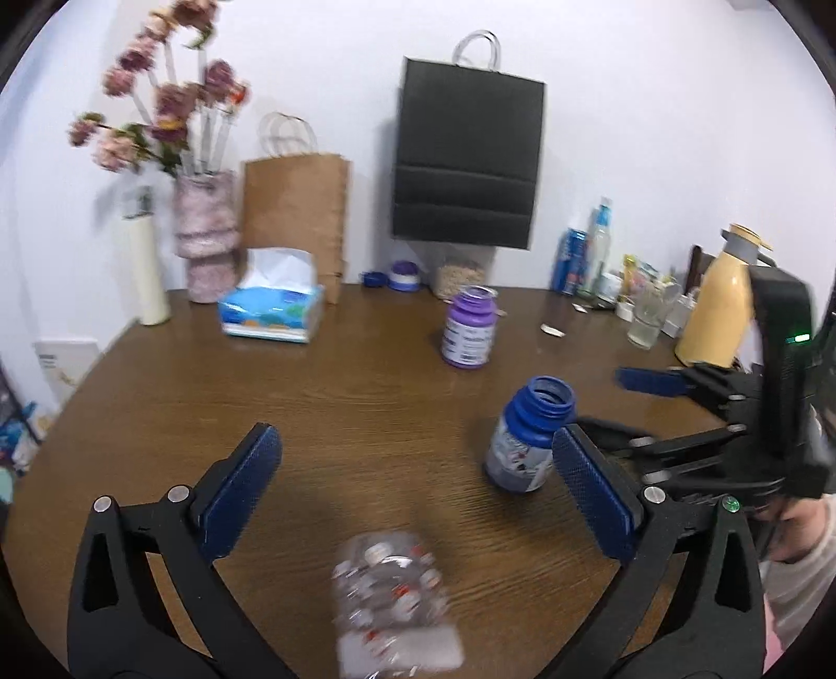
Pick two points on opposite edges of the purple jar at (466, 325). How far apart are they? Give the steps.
True size ≈ 6.2 cm
Endpoints: (447, 321), (494, 332)
Size in pixels = √((494 - 447)² + (332 - 321)²) = 48 px
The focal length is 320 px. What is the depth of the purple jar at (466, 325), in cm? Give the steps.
Depth = focal length × true size / size in pixels = 320 × 6.2 / 48 = 41.3 cm
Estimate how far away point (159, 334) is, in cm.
40.4
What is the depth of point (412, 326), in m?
0.516
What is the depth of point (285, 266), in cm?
43.9
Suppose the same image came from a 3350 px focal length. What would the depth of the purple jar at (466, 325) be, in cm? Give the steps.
Depth = focal length × true size / size in pixels = 3350 × 6.2 / 48 = 432.7 cm
